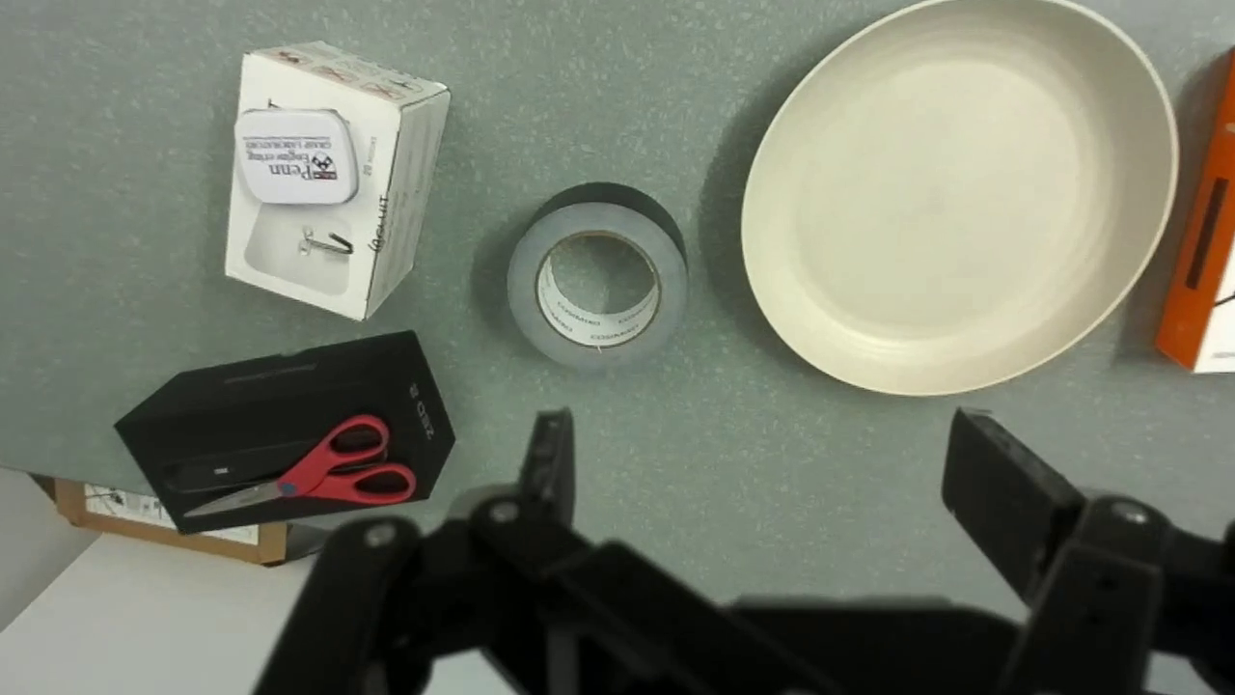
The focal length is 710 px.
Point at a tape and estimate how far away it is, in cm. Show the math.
Pixel: (585, 339)
Edge pixels: (597, 183), (597, 368)
Size in pixels = 368 - 183 = 185 px
Physical size ≈ 12.2 cm
Depth = focal length · physical size / size in pixels = 710 · 12.2 / 185 = 46.8 cm
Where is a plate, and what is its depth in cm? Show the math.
Pixel: (967, 165)
Edge pixels: (745, 197), (1173, 197)
Size in pixels = 1173 - 745 = 428 px
Physical size ≈ 24.9 cm
Depth = focal length · physical size / size in pixels = 710 · 24.9 / 428 = 41.3 cm
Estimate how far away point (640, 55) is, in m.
0.438
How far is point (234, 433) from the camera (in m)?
0.489
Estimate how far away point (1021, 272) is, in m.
0.475
